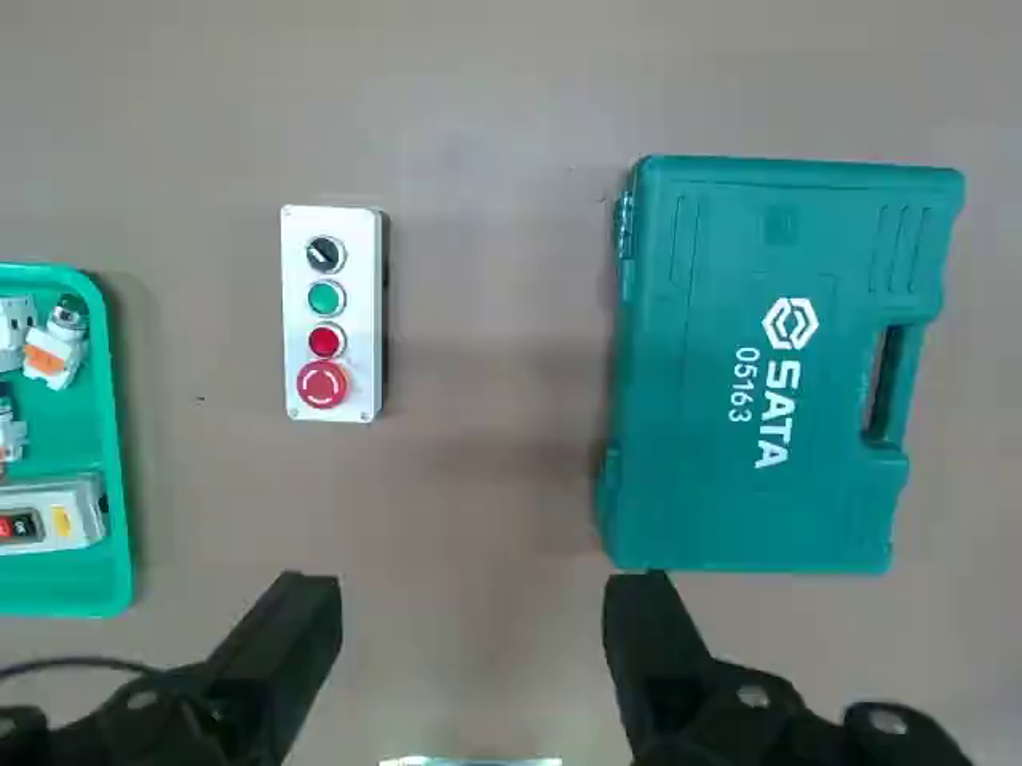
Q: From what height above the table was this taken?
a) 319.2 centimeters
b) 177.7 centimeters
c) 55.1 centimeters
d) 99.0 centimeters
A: c)
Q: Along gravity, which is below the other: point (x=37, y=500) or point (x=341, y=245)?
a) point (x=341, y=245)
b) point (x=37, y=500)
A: b)
